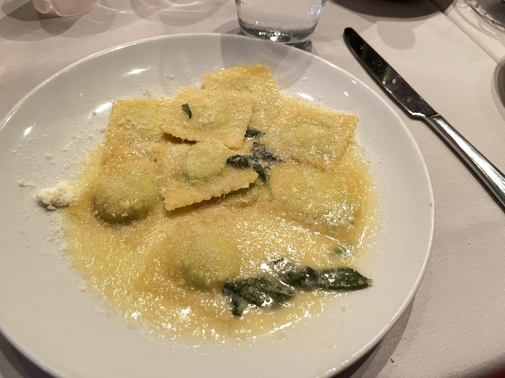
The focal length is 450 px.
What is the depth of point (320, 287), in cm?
24.4
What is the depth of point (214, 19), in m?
0.429
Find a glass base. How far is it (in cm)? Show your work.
Pixel: (278, 35)
Opposite edges: (240, 30), (309, 38)
Size in pixels = √((309 − 240)² + (38 − 30)²) = 69 px
Physical size ≈ 5.9 cm
Distance = focal length × physical size / size in pixels = 450 × 5.9 / 69 = 38.5 cm
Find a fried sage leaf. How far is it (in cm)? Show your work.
Pixel: (290, 285)
Opposite edges: (224, 294), (370, 279)
Size in pixels = √((370 − 224)² + (294 − 279)²) = 147 px
Physical size ≈ 8.0 cm
Distance = focal length × physical size / size in pixels = 450 × 8.0 / 147 = 24.5 cm
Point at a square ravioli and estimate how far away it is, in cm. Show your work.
Pixel: (199, 174)
Opposite edges: (158, 178), (255, 171)
Size in pixels = √((255 − 158)² + (178 − 171)²) = 97 px
Physical size ≈ 6.1 cm
Distance = focal length × physical size / size in pixels = 450 × 6.1 / 97 = 28.3 cm
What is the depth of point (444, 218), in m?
0.295
